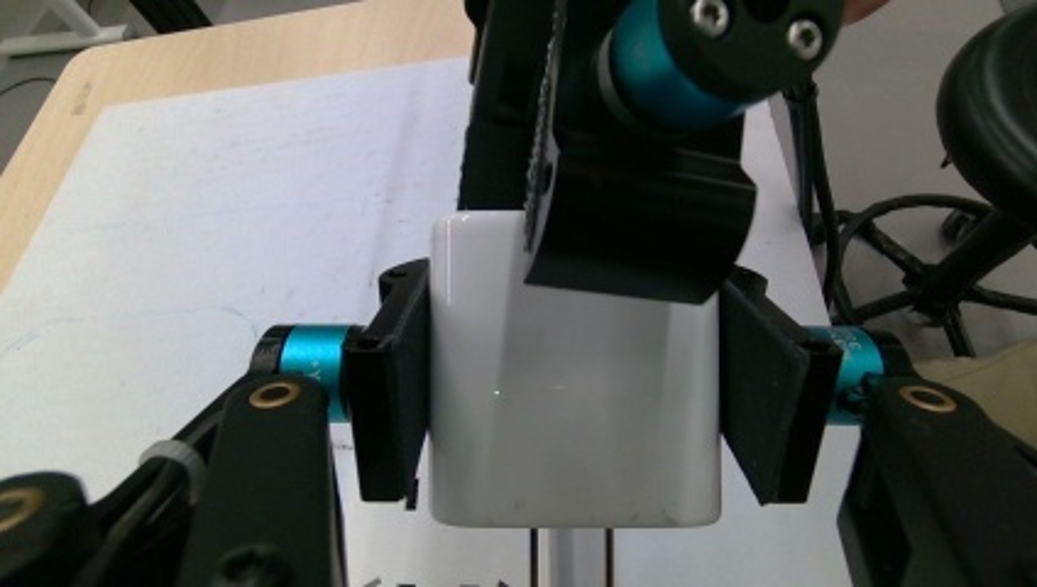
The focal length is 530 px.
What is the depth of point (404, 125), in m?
0.352
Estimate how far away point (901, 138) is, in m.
1.107
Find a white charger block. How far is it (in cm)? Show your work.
Position in the image: (578, 436)
Edges: (431, 370), (715, 370)
Size in the image = 715 - 431 = 284 px
Actual size: about 4.1 cm
Depth = focal length * actual size / size in the image = 530 * 4.1 / 284 = 7.7 cm
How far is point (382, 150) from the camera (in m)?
0.346
